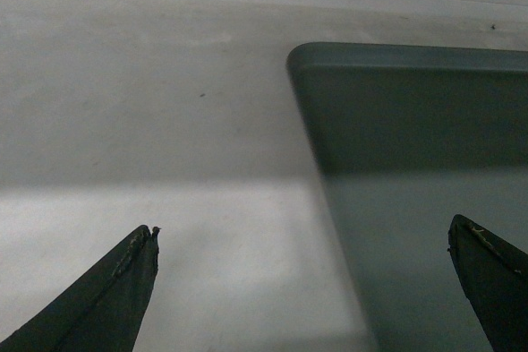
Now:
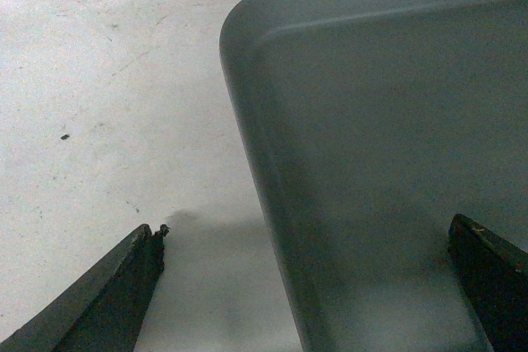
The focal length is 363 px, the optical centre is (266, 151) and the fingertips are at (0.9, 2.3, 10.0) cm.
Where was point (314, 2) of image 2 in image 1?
[338, 54]
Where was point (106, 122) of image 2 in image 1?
[223, 92]
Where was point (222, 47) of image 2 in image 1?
[287, 64]
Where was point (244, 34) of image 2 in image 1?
[298, 61]
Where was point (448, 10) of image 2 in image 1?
[412, 70]
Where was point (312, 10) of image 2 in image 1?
[336, 58]
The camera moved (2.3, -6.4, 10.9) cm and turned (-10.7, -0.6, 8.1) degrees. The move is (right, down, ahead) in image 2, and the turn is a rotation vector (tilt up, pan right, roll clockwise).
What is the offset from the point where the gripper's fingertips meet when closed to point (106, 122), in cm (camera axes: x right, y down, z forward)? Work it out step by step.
Same point in image 1: (223, 92)
Lens distortion: small
With the camera's turn undone = (223, 92) rotated by (10.7, 0.6, -8.1) degrees = (212, 27)
Disparity in x = 212 - 106 = 106 px
Pixels from centre = 212 - 266 = -54 px
Depth = (focal length · move right - pixels from centre · move ahead) / disparity = (363 · 2.3 - (-54) · 10.9) / 106 = (834.9 - (-588.6)) / 106 = 1423.5 / 106 = 13.4 cm
Right of the camera = (x - centre x) · depth / focal length = (106 - 266) · 13.4 / 363 = -5.9 cm
Down from the camera = (y - centre y) · depth / focal length = (122 - 151) · 13.4 / 363 = -1.1 cm
From the fingertips = (right, down, depth) - fingertips = (-5.9, -1.1, 13.4) - (0.9, 2.3, 10.0) = (-6.8, -3.4, 3.4) cm
Between the fingers? no
